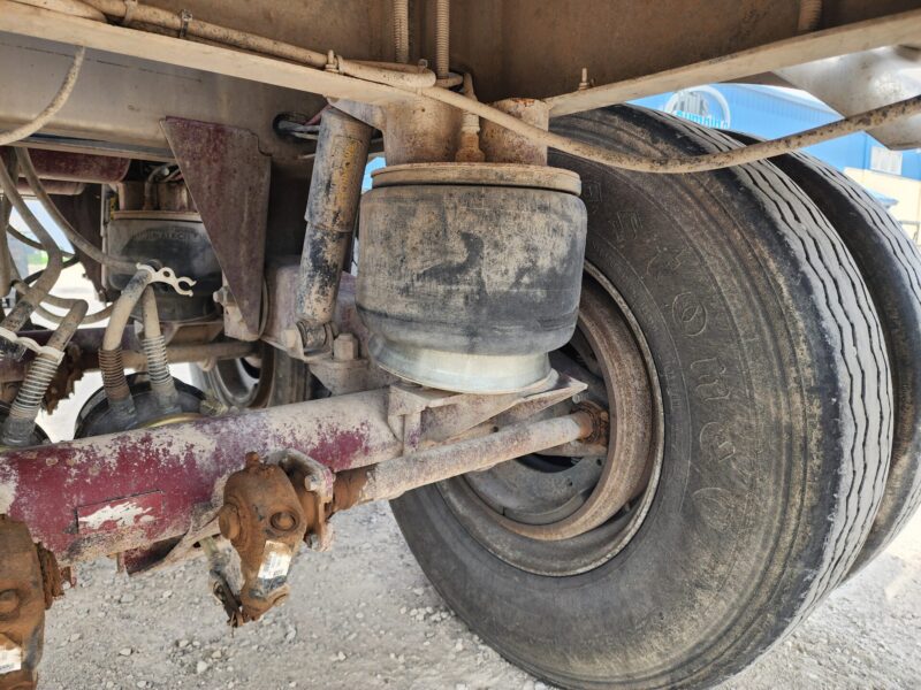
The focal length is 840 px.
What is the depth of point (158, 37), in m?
0.783
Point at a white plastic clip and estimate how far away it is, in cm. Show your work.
Location: (169, 278)
Endpoints: (137, 265), (191, 290)
Size in pixels = sqrt((191 - 137)^2 + (290 - 265)^2) = 60 px
True size: about 8.7 cm
Distance from the camera = focal length * true size / size in pixels = 840 * 8.7 / 60 = 121.8 cm
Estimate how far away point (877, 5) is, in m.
0.740
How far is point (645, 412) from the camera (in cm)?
116.5
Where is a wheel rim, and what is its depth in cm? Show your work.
Location: (581, 488)
Endpoints: (526, 568), (637, 324)
Size in pixels = sqrt((637 - 526)^2 + (568 - 324)^2) = 268 px
True size: about 40.1 cm
Distance from the camera = focal length * true size / size in pixels = 840 * 40.1 / 268 = 125.7 cm
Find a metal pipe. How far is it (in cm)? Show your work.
Location: (466, 455)
Endpoints: (337, 506), (591, 421)
Size in pixels = sqrt((591 - 337)^2 + (506 - 421)^2) = 268 px
True size: about 35.2 cm
Distance from the camera = focal length * true size / size in pixels = 840 * 35.2 / 268 = 110.3 cm
